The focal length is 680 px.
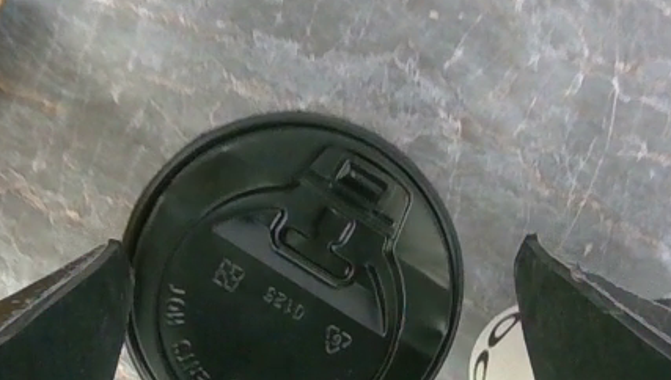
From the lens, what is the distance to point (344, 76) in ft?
0.945

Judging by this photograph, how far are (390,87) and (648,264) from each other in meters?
0.138

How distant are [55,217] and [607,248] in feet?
0.770

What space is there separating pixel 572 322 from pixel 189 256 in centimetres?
8.7

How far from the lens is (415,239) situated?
164 mm

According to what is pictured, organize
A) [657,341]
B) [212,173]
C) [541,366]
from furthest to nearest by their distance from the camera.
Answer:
[212,173] > [541,366] > [657,341]

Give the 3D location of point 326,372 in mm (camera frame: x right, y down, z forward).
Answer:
(-2, 44, 166)

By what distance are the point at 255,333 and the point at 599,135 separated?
200mm

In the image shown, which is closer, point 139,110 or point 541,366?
point 541,366

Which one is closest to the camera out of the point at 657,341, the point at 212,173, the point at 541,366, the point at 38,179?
the point at 657,341

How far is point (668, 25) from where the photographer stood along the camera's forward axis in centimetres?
30.2

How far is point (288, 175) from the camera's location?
0.532 feet

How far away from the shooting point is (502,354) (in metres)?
0.250

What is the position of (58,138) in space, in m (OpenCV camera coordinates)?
(-0.114, -0.021, 0.277)

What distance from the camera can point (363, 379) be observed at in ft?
0.546

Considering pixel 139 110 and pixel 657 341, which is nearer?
pixel 657 341

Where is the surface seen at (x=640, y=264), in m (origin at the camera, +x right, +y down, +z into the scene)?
(0.134, 0.033, 0.299)

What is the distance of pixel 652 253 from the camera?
30.0 centimetres

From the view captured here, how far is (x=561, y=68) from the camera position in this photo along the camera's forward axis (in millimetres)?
297

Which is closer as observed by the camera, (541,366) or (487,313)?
(541,366)

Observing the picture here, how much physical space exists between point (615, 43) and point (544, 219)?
0.084 metres

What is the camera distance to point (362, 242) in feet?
0.534

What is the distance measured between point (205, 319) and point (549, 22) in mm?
211
